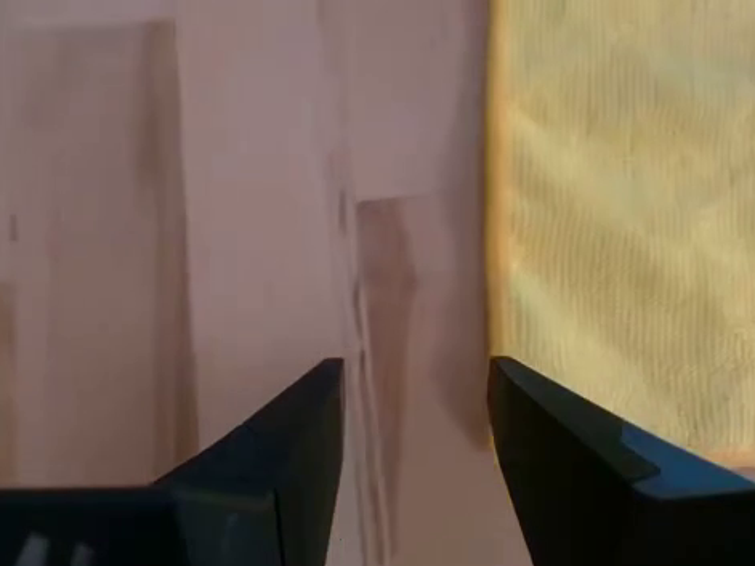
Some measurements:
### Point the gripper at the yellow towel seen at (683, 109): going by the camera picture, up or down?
up

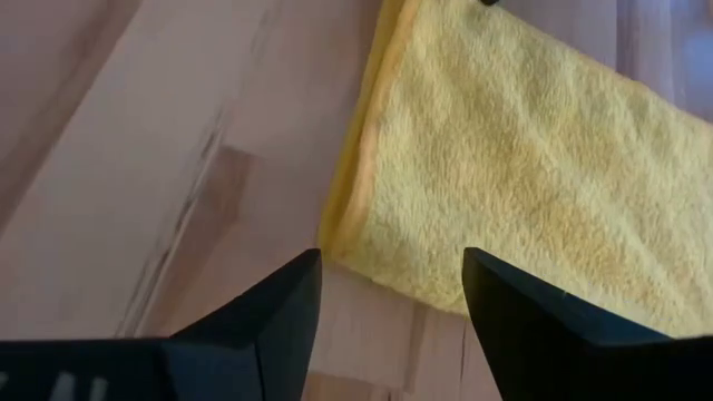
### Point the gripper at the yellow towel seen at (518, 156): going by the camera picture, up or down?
up

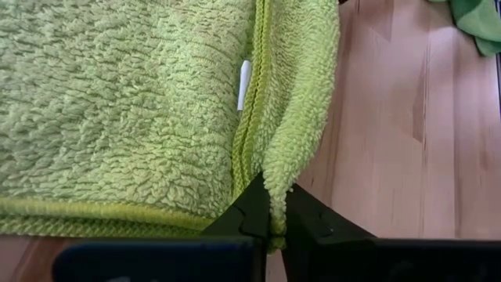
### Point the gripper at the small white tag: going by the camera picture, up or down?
up

